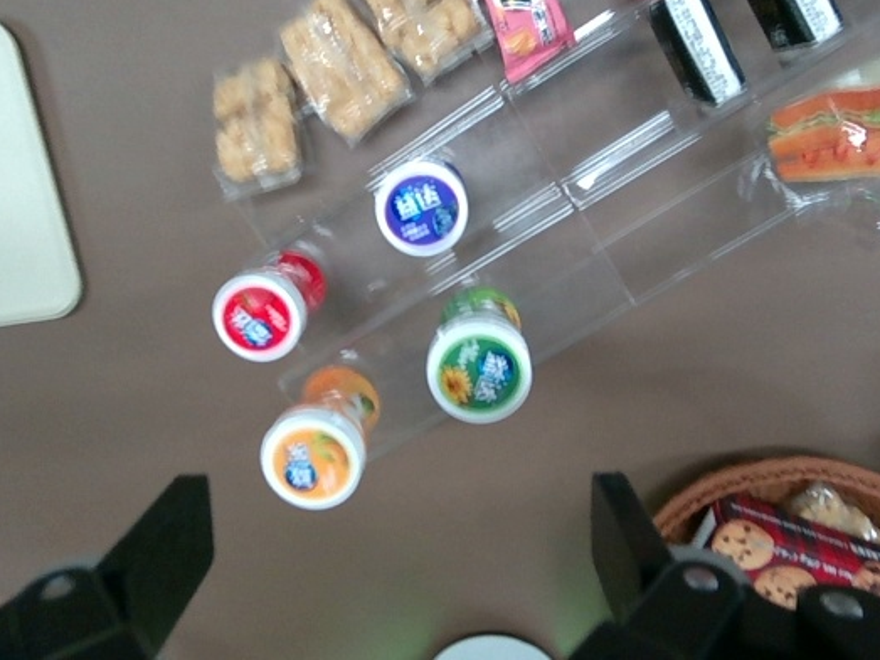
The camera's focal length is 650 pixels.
- From this vantage point, how far off is the green gum seen at column 478, row 362 in centimeters? Tell me briefly.
- About 33.9 centimeters from the camera.
- Lateral shift needed to align the end effector with the green gum seen at column 478, row 362 in centimeters? Tell me briefly.
- Around 2.5 centimeters right.
